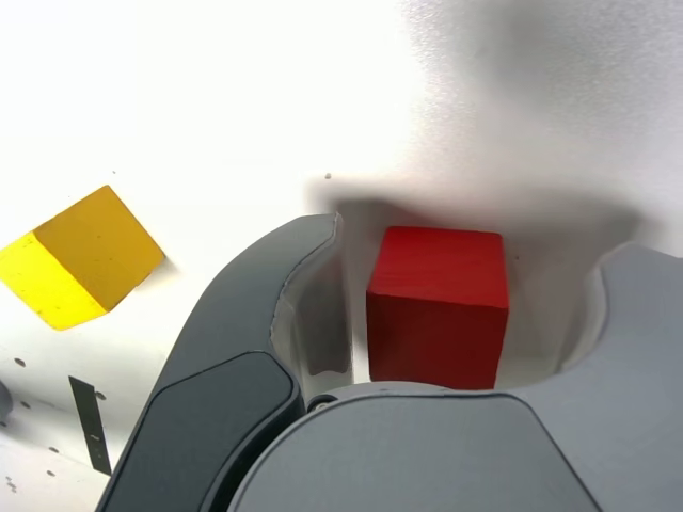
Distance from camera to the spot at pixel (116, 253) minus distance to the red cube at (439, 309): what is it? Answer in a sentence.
The spot at pixel (116, 253) is 2.2 inches farther back.
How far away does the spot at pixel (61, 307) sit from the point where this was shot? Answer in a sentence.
The spot at pixel (61, 307) sits about 6.6 inches away.
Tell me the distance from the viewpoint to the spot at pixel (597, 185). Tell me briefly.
4.9 inches, roughly.
